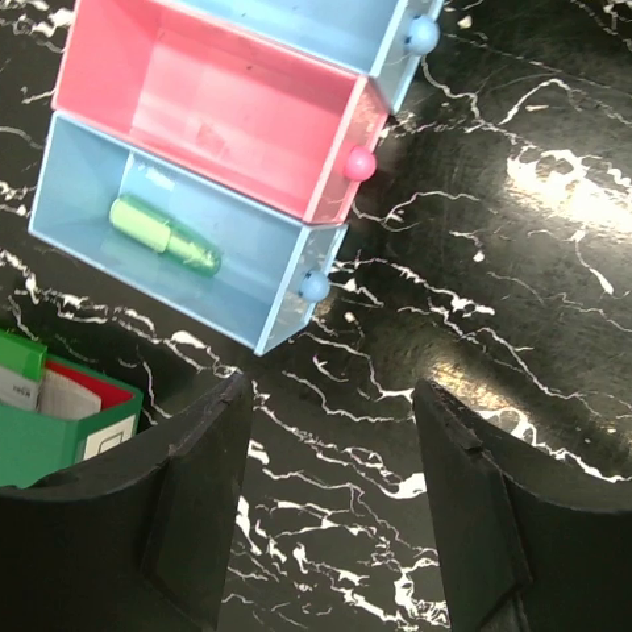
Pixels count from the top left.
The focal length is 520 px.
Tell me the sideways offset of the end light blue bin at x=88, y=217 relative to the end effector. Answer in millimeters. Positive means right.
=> -170
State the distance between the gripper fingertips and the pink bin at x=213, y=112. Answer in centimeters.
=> 25.7
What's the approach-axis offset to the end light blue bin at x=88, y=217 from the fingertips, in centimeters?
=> 19.4
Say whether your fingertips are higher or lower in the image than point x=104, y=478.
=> higher
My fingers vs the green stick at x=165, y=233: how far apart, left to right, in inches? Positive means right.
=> -4.6
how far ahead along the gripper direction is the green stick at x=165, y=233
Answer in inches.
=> 7.3
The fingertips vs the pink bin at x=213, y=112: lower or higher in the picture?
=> lower
